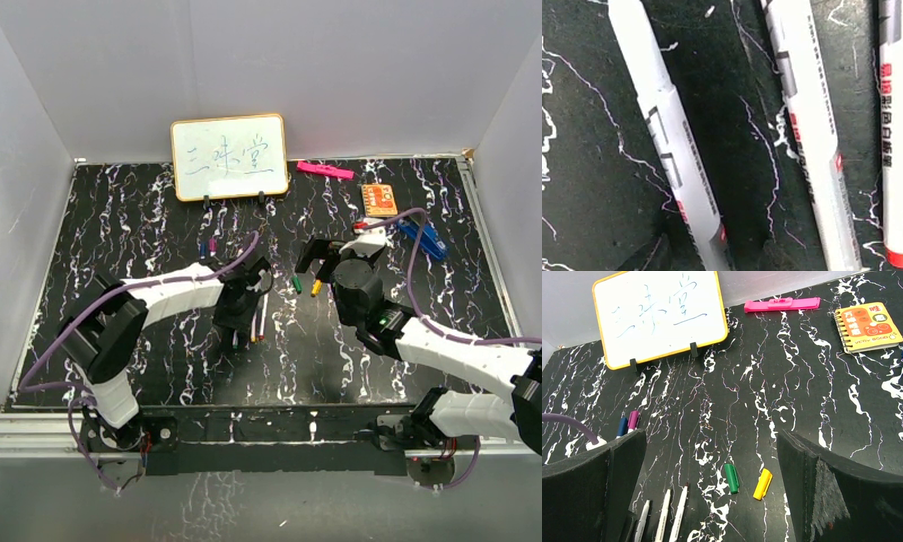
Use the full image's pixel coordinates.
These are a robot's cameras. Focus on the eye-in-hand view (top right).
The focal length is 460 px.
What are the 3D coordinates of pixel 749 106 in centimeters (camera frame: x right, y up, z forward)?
(0.7, 0.7, 12.1)

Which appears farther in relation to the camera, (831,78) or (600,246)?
(600,246)

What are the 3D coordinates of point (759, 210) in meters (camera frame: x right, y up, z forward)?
(0.011, -0.023, 0.139)

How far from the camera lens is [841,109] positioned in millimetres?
122

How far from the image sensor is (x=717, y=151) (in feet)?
0.420

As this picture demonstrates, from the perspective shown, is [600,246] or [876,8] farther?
[600,246]

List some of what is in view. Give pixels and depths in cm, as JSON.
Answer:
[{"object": "yellow-ended white pen", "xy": [802, 112], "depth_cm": 11.3}, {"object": "red-ended white pen", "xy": [902, 76], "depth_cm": 10.8}]

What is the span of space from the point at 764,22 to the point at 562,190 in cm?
7.5

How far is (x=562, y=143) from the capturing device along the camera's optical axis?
0.126 metres

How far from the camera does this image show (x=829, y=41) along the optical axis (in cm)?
11.3

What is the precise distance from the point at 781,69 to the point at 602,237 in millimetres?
78

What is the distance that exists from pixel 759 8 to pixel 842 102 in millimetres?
33

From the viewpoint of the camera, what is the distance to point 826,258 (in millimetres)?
149

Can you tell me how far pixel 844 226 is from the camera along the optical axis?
132mm

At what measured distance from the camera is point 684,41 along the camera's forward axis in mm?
113

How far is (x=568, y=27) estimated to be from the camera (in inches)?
4.35

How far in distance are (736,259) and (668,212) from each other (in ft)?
0.097

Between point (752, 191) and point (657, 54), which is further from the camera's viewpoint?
point (752, 191)
